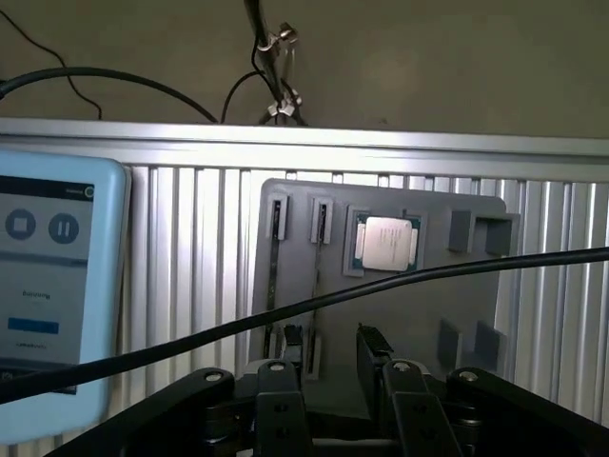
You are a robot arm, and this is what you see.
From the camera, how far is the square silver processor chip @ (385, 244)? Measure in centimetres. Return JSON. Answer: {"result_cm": 30.3}
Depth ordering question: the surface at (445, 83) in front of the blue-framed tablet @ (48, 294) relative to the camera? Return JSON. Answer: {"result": false}
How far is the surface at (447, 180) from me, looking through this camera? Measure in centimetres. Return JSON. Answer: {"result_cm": 32.3}
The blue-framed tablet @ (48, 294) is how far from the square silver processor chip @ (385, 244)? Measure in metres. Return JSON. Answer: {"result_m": 0.269}
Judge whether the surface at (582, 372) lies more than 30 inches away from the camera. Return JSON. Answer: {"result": false}
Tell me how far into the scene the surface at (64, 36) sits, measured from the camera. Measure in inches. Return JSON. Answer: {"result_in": 46.6}
